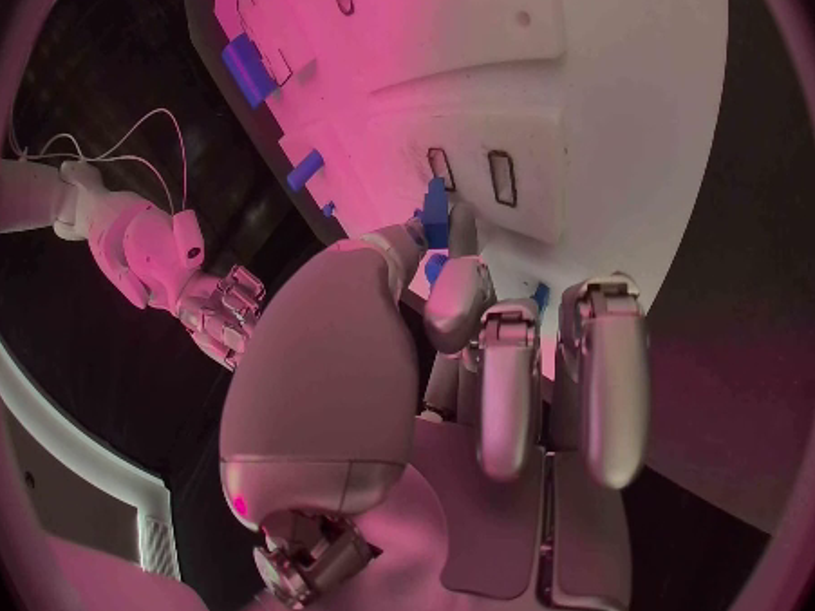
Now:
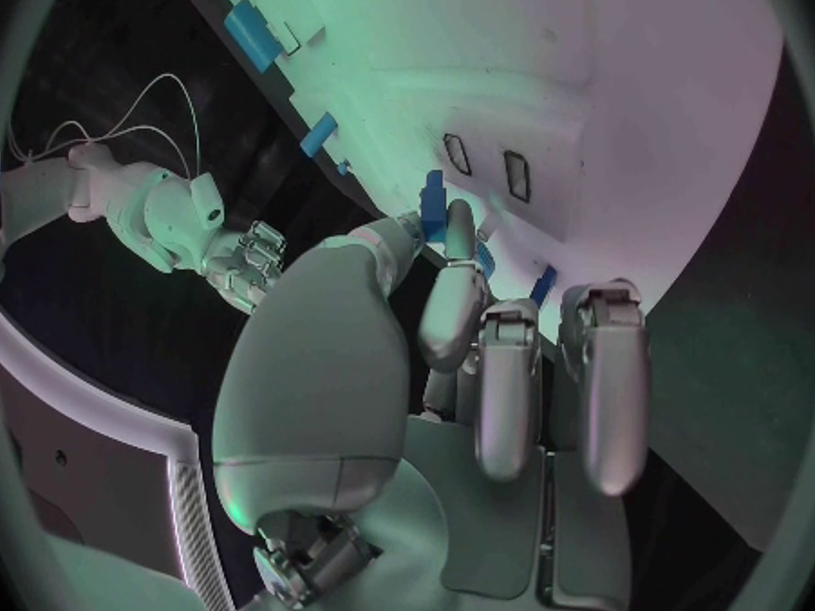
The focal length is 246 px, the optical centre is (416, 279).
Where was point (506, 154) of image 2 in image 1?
[490, 155]
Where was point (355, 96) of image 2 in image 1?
[341, 130]
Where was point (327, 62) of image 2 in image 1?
[317, 96]
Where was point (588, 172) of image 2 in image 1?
[572, 158]
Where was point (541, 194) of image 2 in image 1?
[527, 192]
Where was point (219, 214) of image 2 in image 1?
[199, 253]
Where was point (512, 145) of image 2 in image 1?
[495, 143]
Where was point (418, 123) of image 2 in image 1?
[402, 145]
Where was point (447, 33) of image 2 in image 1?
[430, 39]
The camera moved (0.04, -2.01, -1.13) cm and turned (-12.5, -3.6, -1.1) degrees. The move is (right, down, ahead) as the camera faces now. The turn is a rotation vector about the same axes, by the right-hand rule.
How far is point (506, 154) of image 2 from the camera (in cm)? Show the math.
Same point in image 1: (490, 155)
Lens distortion: too large to triangulate
Estimated depth ≈ 9.8 cm
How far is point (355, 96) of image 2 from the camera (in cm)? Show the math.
Same point in image 1: (341, 130)
Lens distortion: too large to triangulate
Estimated depth ≈ 16.9 cm
